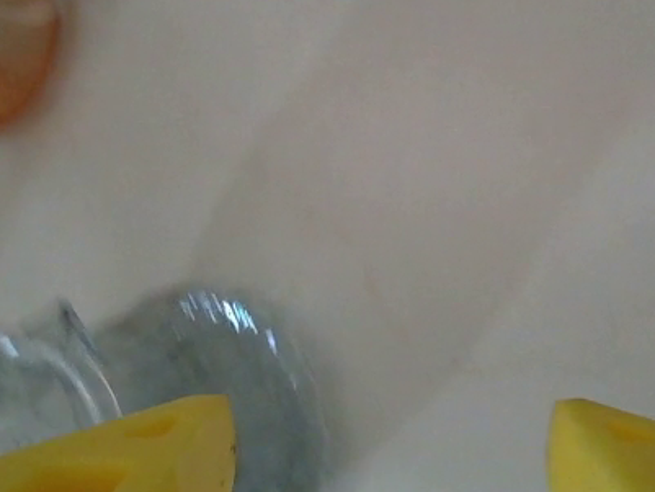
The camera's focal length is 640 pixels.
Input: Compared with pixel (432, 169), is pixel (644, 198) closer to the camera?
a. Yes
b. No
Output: a
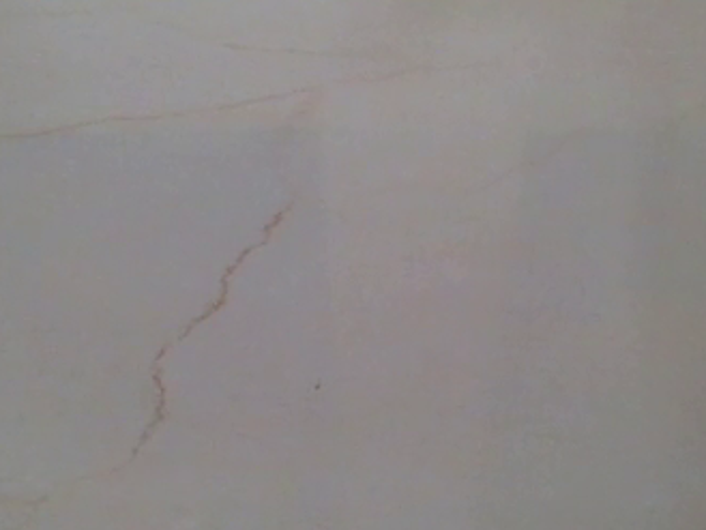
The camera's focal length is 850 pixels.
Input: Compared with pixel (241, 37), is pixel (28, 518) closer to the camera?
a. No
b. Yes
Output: b
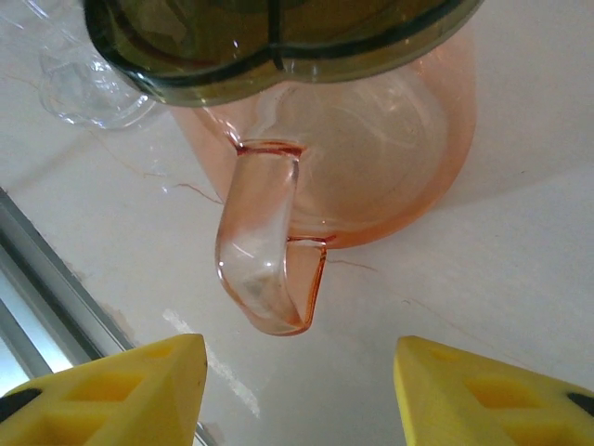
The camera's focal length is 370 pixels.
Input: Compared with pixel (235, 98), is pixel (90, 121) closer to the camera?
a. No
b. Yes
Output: a
